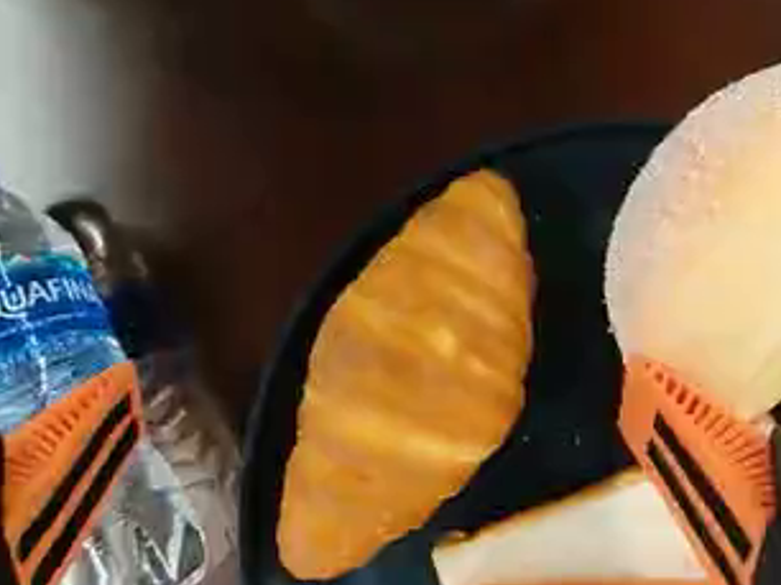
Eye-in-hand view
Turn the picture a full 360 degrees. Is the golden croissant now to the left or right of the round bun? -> Left
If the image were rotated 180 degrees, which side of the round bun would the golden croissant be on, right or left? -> Right
